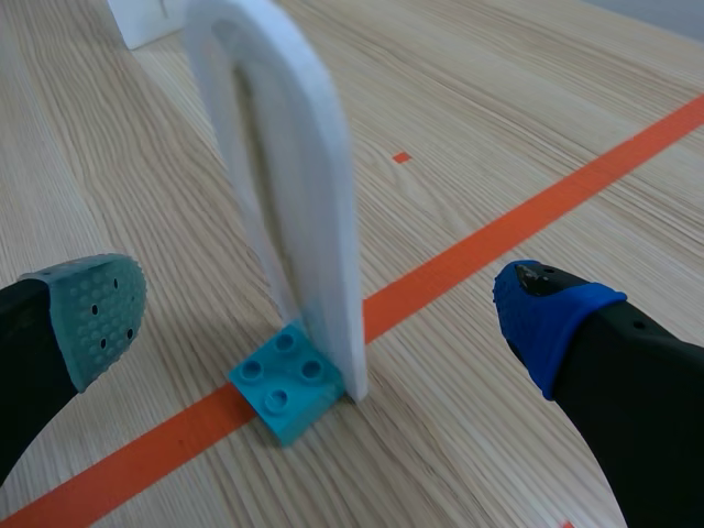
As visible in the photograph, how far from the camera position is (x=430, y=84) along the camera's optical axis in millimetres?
330

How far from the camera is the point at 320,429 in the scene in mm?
170

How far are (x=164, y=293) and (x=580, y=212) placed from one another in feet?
0.742

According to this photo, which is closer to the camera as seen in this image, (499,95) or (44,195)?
(44,195)

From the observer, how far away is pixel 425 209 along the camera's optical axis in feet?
0.801

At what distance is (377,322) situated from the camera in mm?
199

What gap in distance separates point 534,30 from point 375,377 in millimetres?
360

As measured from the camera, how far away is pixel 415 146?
11.08 inches

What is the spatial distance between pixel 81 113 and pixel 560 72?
37.1cm

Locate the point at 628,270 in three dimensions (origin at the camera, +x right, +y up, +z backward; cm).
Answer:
(13.5, -0.4, -21.3)

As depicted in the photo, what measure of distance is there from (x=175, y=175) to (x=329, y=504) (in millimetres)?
213

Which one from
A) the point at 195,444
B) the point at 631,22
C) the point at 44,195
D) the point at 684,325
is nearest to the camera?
the point at 195,444

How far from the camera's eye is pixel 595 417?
0.082m

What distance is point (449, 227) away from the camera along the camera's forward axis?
23.5 cm

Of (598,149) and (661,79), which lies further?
(661,79)

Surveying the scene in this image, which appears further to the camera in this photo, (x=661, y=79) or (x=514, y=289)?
(x=661, y=79)

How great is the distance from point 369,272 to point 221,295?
0.242 ft

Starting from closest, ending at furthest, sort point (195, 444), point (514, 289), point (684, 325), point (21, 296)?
point (21, 296) < point (514, 289) < point (195, 444) < point (684, 325)

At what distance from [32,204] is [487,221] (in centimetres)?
27.2

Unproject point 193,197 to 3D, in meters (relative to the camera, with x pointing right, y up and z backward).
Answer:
(-0.100, 0.039, -0.258)

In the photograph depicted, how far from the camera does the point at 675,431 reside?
0.063 metres

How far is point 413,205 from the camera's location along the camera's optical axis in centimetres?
24.7

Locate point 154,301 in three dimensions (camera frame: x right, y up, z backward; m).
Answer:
(-0.101, -0.020, -0.211)
